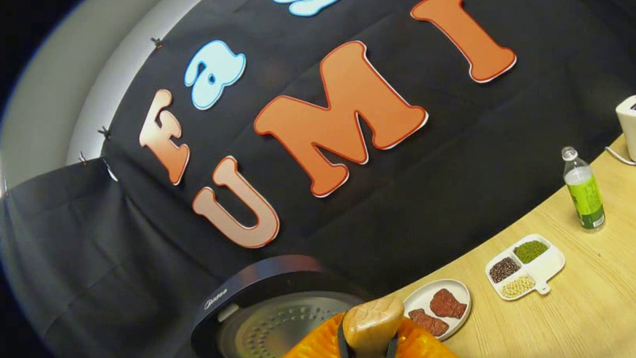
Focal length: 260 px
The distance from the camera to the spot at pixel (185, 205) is 89.6 cm.
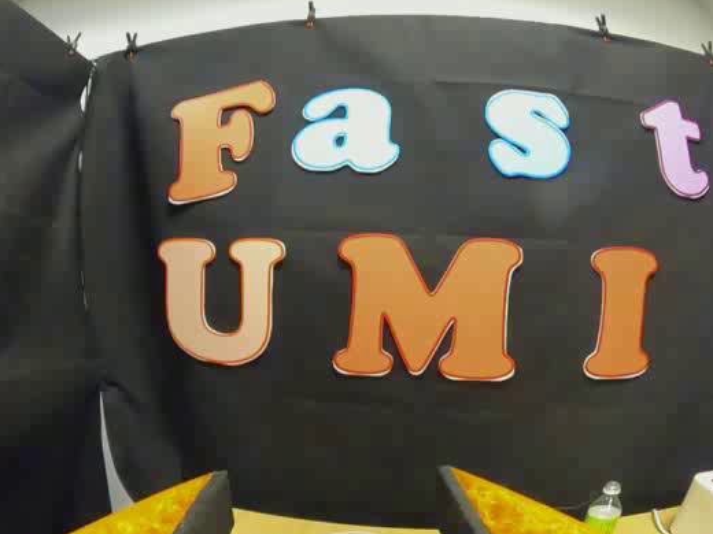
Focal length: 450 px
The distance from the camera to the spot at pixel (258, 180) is 96.9 cm.
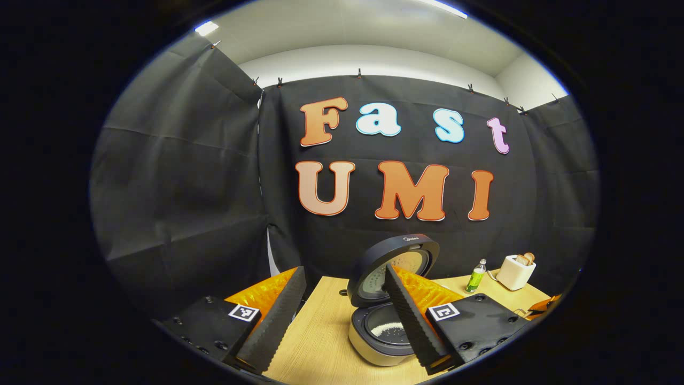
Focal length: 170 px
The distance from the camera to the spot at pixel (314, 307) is 54.4 cm.
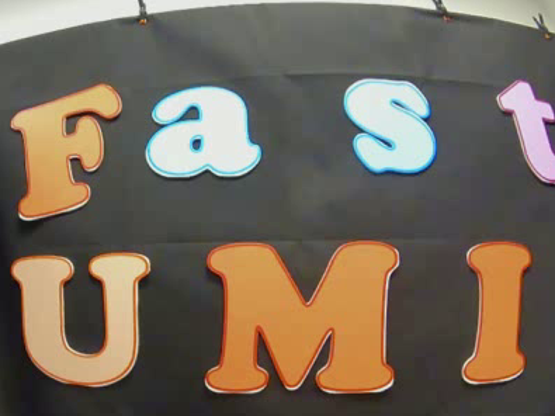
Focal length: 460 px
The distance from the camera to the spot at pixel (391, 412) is 80.6 cm.
